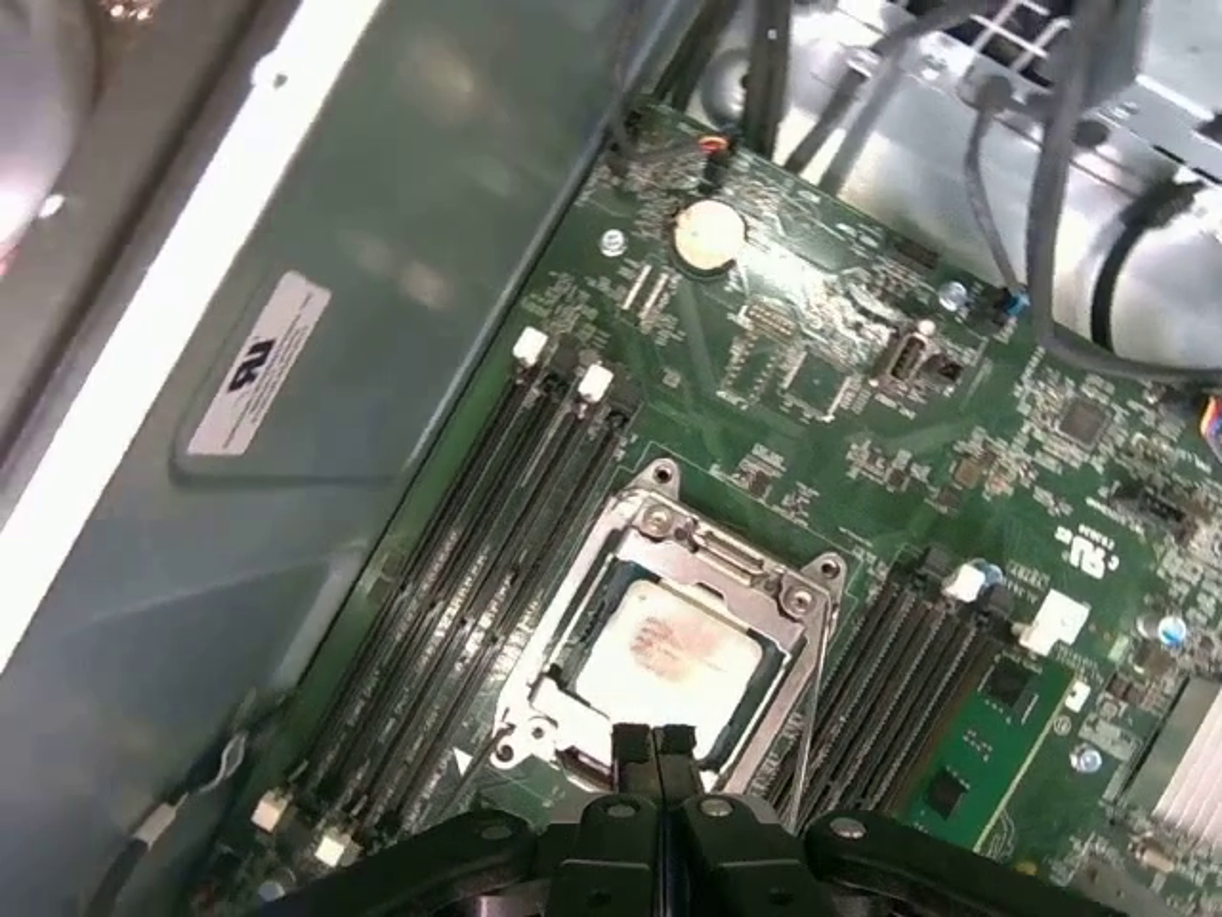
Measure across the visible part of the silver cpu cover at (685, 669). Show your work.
Physical size ≈ 7.6 cm
Endpoints: (554, 597), (783, 724)
Apparent size = sqrt((783 - 554)^2 + (724 - 597)^2) = 262 px
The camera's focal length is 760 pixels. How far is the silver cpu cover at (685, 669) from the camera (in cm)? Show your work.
Distance from the camera = focal length * physical size / apparent size = 760 * 7.6 / 262 = 22.0 cm
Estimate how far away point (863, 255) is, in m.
0.222
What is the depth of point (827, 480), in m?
0.221
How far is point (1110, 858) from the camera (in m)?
0.219
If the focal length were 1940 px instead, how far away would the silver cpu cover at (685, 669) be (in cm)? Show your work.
Distance from the camera = focal length * physical size / apparent size = 1940 * 7.6 / 262 = 56.3 cm
